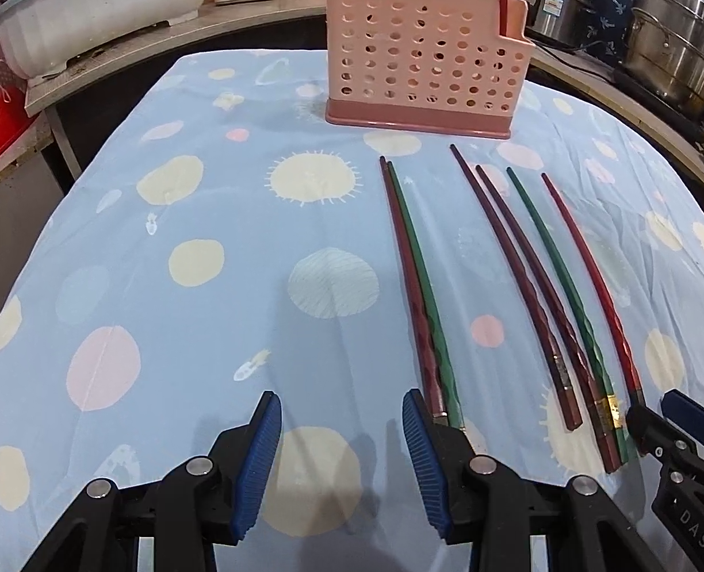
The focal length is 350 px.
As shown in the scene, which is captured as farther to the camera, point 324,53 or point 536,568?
point 324,53

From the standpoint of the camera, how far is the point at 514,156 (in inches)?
11.41

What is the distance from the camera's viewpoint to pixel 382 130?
0.978 ft

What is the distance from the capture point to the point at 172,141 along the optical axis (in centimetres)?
27.0

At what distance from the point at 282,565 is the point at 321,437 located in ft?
0.19

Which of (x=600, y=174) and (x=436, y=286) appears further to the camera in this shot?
(x=600, y=174)

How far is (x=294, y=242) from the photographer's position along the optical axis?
20.7cm

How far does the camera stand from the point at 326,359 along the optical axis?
162 millimetres

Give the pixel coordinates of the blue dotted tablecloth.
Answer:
(202,335)

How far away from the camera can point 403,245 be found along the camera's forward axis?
0.684 ft

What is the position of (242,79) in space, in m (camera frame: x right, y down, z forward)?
(-0.130, -0.253, 0.362)

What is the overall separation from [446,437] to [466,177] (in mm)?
225

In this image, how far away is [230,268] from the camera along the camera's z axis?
0.627ft

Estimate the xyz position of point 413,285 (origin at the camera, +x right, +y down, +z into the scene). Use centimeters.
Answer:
(3.4, 0.0, 19.1)

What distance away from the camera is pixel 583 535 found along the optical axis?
0.04m

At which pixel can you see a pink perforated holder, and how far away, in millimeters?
[427,65], 257 millimeters

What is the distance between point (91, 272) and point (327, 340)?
0.16 metres

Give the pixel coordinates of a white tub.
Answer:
(109, 8)

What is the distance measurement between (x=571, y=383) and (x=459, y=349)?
6.7 cm

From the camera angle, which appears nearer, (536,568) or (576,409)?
(536,568)
